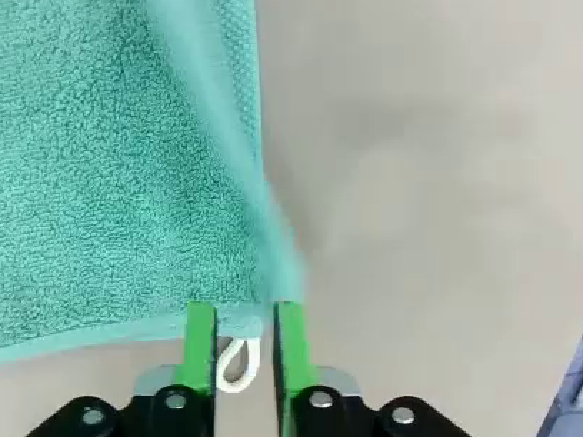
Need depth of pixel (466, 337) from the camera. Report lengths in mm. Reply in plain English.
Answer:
Close to 243 millimeters.
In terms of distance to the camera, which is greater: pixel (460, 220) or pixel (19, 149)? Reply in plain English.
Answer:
Pixel (460, 220), I'd say.
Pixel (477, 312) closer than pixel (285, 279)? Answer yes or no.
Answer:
no
